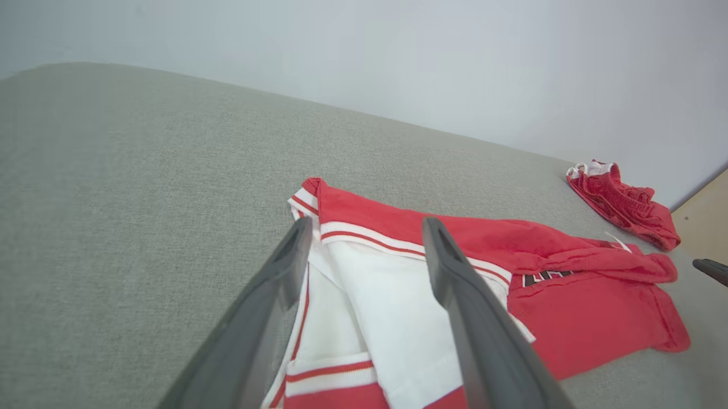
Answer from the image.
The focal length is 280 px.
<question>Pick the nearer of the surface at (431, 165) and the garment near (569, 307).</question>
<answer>The garment near (569, 307)</answer>
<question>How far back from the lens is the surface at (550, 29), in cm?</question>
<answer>About 55cm</answer>
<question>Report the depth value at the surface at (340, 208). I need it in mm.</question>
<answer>About 211mm</answer>
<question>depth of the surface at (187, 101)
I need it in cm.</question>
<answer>About 31cm</answer>
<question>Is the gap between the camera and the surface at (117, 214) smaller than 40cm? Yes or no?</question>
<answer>Yes</answer>
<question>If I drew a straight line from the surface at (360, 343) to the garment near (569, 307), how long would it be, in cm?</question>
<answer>About 21cm</answer>
